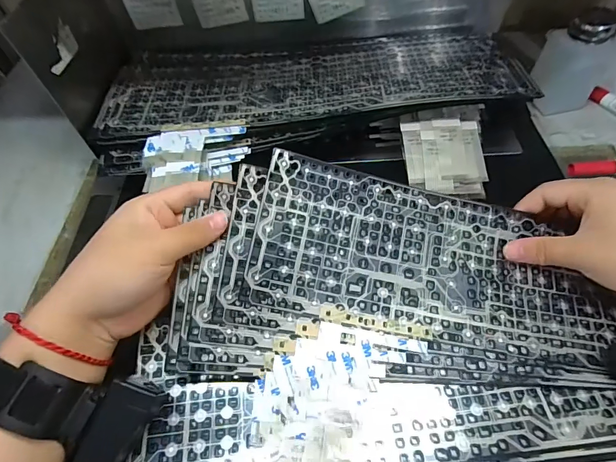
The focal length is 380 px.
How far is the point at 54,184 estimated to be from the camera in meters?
0.443

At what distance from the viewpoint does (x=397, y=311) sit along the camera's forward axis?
0.964 ft

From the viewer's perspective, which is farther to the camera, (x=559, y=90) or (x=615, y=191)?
(x=559, y=90)

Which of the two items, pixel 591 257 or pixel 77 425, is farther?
pixel 591 257

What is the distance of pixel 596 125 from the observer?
0.443 metres

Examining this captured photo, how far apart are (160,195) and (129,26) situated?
34.4cm

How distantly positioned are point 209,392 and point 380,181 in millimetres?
211

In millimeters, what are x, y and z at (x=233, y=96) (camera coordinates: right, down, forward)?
(-82, -148, 416)

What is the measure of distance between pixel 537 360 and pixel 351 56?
0.357m

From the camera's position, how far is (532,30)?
575 mm

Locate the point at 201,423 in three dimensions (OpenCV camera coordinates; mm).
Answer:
(-76, 136, 267)

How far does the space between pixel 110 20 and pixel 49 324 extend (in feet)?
1.350

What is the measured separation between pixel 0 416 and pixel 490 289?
1.117 ft

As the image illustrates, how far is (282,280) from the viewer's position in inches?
11.48

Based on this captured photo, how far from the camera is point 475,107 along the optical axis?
391mm

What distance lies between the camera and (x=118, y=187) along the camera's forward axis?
0.432 m

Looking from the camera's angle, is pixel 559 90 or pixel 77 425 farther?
pixel 559 90

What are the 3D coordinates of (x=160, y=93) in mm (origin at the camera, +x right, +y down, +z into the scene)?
(-168, -156, 429)

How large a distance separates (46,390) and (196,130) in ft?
0.829

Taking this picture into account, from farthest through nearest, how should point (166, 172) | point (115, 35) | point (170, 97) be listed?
point (115, 35), point (170, 97), point (166, 172)

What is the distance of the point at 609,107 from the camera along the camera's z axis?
0.448m

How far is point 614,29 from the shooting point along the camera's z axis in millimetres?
386

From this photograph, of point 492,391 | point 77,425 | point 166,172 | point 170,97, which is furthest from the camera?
point 170,97
